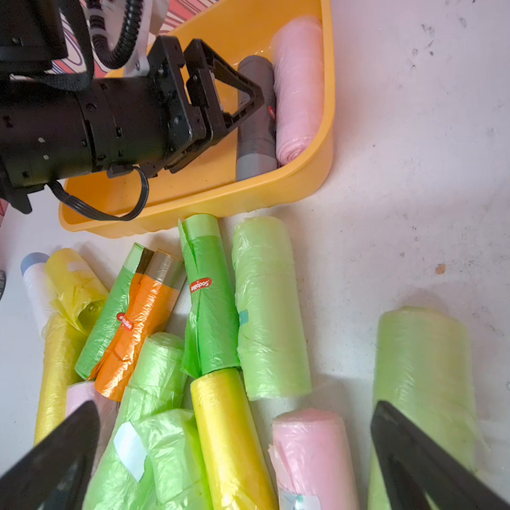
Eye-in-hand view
Prompt: Along the gripper frame's vertical axis, how far is the shallow orange-yellow plastic tray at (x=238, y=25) from where the gripper points? Use a full sentence.
Response: In gripper coordinates, the vertical delta from the gripper's pointing axis to the shallow orange-yellow plastic tray is 16.7 centimetres up.

Prompt: What vertical jog, in the gripper's own frame, puts the fingertips in line with the pink roll at (x=309, y=450)? Use a full sentence.
Response: In the eye-in-hand camera, the up/down gap between the gripper's aim and the pink roll at (x=309, y=450) is 9.7 centimetres down.

Prompt: left or right of the jaws: the pink roll at (x=309, y=450)
Use a full sentence.
Response: The pink roll at (x=309, y=450) is positioned to the gripper's right.

Prompt: In this picture, the pale green roll at (x=422, y=353) is left of the gripper or right? Use a full sentence.
Response: The side of the gripper that the pale green roll at (x=422, y=353) is on is the right.

Prompt: What depth does the camera see the shallow orange-yellow plastic tray at? Use a full sentence.
Response: The camera depth at the shallow orange-yellow plastic tray is 35.3 centimetres.

Prompt: if the hand moves 4.6 centimetres straight ahead, does it still fall short of the pale green roll at (x=422, y=353)
True or false?
Response: true

